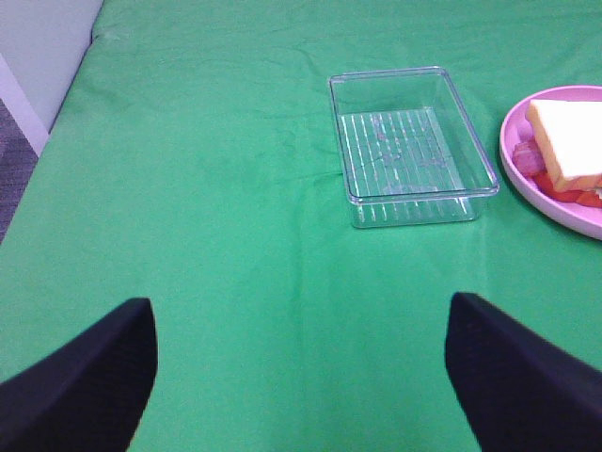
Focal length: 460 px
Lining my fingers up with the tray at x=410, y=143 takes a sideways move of 13.1 cm to the right.
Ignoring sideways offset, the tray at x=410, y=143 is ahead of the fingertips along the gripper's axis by 40.7 cm.
